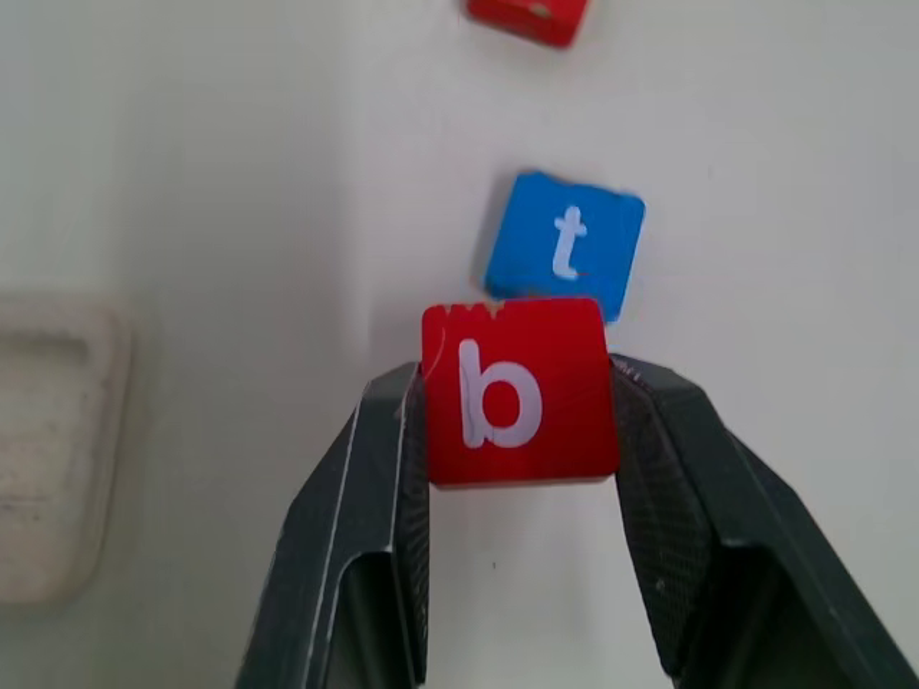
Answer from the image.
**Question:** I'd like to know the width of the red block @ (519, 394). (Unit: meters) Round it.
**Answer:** That'd be about 0.03m.

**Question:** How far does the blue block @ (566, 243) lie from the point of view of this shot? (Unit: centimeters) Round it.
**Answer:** Looks like 13cm.

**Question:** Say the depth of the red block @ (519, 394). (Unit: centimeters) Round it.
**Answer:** 9cm or so.

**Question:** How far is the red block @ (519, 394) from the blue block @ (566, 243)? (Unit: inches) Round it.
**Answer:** Straight line: 2in.

